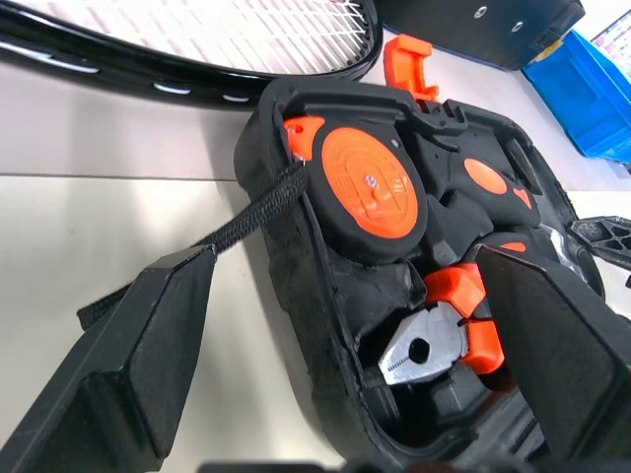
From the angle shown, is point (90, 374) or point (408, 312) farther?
point (408, 312)

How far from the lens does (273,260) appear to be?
0.135m

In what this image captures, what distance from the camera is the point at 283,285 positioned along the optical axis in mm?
130

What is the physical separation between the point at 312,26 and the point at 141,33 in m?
0.114

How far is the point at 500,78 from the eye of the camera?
46.7cm

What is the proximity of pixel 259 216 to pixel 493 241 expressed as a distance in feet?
0.423

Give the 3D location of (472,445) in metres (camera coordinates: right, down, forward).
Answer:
(0.048, 0.064, 0.117)

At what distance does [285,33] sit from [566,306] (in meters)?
0.197

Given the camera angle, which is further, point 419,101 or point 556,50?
point 556,50

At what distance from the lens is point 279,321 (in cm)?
13.6

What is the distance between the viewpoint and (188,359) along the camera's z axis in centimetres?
8.2

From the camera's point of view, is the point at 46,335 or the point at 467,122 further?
the point at 467,122

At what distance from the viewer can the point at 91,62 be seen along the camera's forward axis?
133 mm

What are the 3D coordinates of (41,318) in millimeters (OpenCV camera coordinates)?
(-67, 20, 94)

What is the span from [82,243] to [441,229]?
133 mm

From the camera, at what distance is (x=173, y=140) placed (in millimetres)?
145

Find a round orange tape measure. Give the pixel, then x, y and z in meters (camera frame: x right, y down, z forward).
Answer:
(370,188), at (0.020, -0.018, 0.140)

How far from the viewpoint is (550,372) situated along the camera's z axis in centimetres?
7.3
